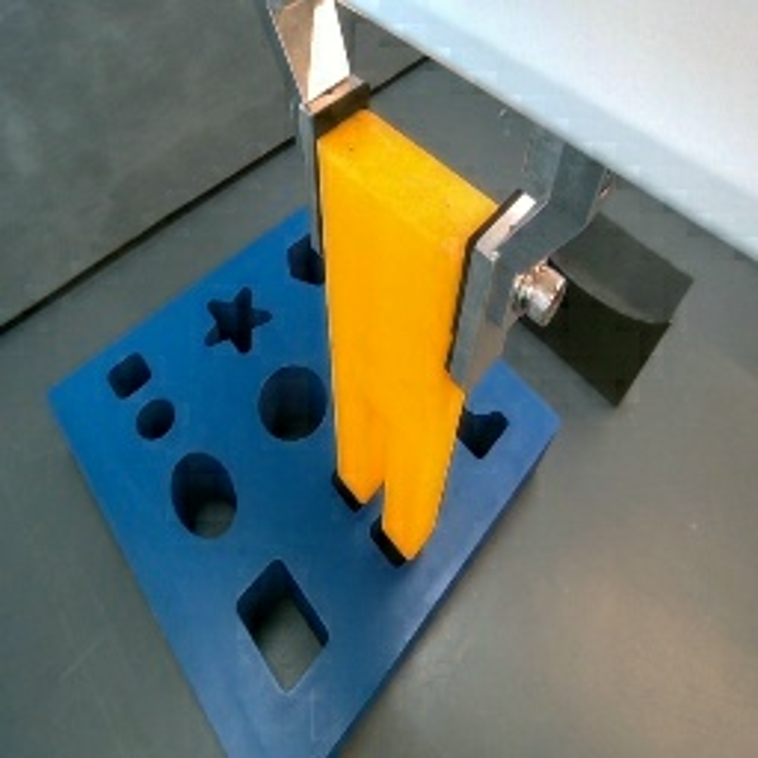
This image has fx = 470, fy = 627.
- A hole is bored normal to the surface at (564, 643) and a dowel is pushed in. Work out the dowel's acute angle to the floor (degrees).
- 90°
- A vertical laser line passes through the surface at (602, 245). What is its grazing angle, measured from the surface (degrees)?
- 38°
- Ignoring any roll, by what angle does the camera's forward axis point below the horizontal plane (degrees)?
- 53°
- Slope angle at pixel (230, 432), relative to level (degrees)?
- 0°
